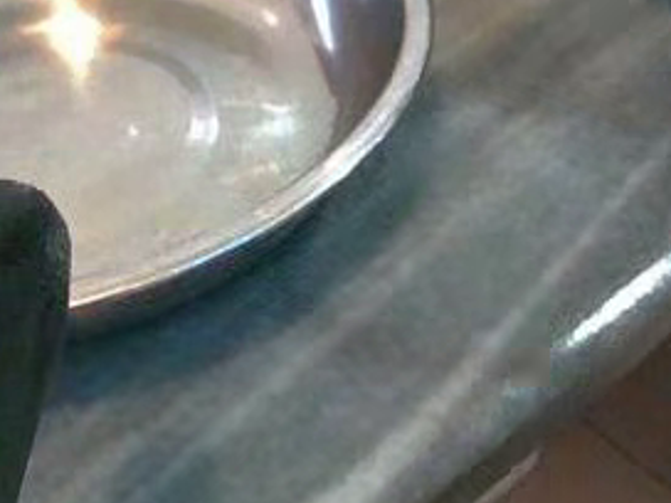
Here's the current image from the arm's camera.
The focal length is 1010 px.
**Tell me how far into the scene the spot at pixel (400, 203) sits, measured from the camera. Use cm.**
19.6

**distance from the spot at pixel (460, 50) to the spot at pixel (452, 341)? Use cm.**
8.7

**Okay, the spot at pixel (208, 171) versus the spot at pixel (460, 50): which one's closer to the camera?**
spot at pixel (208, 171)

**Compute the depth of the spot at pixel (452, 341) in camera coordinates. Use cm.**
17.3

**What's the camera's distance to the spot at pixel (462, 205)? Use cm.**
19.6

